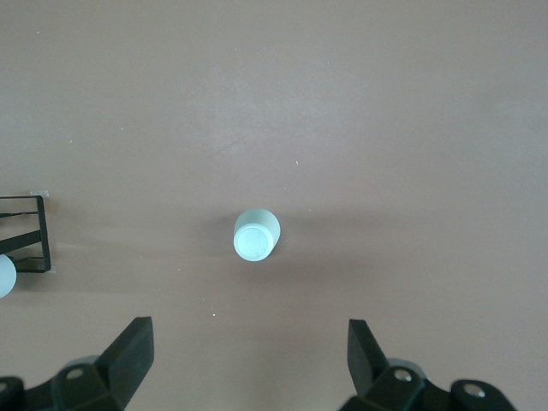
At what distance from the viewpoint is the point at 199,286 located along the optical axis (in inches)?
22.40

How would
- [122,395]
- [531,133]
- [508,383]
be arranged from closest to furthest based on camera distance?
[122,395], [531,133], [508,383]

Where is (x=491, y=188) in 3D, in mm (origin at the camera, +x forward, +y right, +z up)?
(534, 349, 29)

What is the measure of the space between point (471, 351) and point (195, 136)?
60.0 cm

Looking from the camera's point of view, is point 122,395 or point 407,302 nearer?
point 122,395

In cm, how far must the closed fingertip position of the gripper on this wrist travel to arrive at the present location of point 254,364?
48.0

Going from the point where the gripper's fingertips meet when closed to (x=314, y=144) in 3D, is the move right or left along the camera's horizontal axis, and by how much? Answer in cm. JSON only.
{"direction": "right", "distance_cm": 7.2}

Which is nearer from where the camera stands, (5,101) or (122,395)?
(122,395)

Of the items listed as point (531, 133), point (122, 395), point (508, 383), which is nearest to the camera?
point (122, 395)

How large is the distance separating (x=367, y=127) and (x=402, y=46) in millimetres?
131

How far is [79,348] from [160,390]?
6.51 inches

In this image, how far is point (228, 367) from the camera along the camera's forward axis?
591 mm

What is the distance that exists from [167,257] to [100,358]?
465 millimetres

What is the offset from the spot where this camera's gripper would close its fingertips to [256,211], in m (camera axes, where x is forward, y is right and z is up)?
(0.363, -0.020, 0.052)

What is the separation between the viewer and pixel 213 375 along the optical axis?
594 millimetres

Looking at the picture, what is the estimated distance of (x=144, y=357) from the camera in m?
0.141

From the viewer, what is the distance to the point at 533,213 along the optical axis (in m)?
0.538

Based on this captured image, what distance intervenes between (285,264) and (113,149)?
1.114 ft

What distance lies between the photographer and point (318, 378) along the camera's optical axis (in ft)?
1.939

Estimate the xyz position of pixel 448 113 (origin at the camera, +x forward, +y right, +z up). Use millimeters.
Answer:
(518, 271, 147)

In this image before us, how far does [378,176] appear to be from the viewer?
0.535 meters

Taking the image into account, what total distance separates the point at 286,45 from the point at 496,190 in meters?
0.408

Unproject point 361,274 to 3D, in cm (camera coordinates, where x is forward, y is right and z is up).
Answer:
(56.0, 14.5, -11.4)

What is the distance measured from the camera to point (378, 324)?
1.881 feet

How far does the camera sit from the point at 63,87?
1.714 feet

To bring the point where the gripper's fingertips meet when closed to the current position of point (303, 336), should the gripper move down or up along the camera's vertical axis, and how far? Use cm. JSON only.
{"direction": "down", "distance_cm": 16.7}

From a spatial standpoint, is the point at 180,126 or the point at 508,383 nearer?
the point at 180,126
